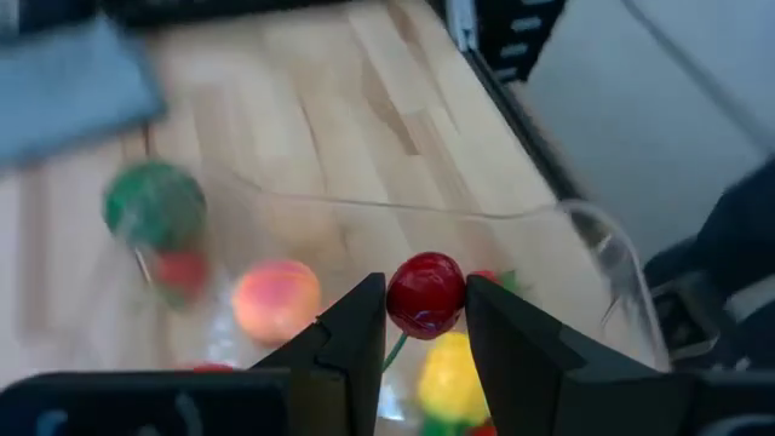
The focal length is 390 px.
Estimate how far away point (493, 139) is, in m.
0.367
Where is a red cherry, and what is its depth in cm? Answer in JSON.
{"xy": [426, 288], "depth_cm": 10.2}
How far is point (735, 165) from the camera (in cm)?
136.3
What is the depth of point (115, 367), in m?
0.246
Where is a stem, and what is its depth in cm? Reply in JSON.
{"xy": [394, 351], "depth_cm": 26.4}
